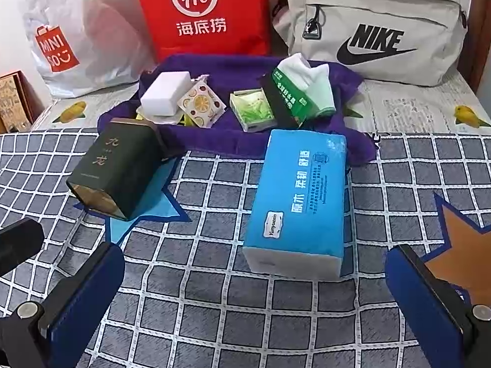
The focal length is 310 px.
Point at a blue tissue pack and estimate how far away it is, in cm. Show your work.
Pixel: (298, 201)
Endpoints: (255, 198), (343, 210)
Apparent size = sqrt((343 - 255)^2 + (210 - 198)^2) = 89 px
Actual size: about 8.5 cm
Distance from the camera = focal length * actual size / apparent size = 310 * 8.5 / 89 = 29.6 cm
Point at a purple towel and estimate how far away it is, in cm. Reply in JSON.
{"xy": [220, 137], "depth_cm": 39.5}
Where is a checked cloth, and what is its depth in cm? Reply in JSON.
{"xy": [248, 342], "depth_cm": 24.5}
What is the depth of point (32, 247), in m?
0.11
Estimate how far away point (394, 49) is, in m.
0.47
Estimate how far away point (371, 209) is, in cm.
33.0
